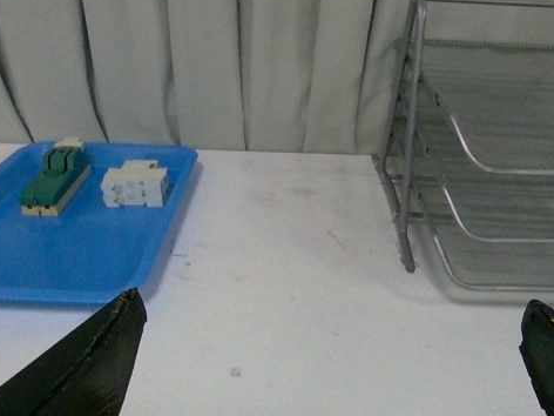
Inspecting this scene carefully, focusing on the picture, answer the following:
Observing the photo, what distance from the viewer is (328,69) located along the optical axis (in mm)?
655

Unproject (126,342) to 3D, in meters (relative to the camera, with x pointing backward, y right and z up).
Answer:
(-0.092, -0.029, -0.026)

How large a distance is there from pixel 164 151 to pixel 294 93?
21.1cm

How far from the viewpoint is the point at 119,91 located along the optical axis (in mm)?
690

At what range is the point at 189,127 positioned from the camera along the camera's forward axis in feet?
2.407

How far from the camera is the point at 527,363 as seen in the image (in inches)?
3.81

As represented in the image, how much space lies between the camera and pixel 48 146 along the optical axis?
2.373 feet

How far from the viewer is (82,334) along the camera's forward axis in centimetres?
8.3

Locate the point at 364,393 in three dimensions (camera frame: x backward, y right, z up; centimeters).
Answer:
(-38.5, 7.2, -15.1)

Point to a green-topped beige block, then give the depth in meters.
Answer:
(54, 181), 0.611 meters

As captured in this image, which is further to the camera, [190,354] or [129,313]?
[190,354]

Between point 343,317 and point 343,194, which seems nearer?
point 343,317

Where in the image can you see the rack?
[519,143]

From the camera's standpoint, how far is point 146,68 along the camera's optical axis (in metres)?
0.663

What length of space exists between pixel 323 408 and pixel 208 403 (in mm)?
91

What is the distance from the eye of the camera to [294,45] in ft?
2.126

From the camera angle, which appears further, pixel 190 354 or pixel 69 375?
pixel 190 354

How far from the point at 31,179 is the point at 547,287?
26.34 inches

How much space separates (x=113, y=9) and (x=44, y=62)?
0.138 meters
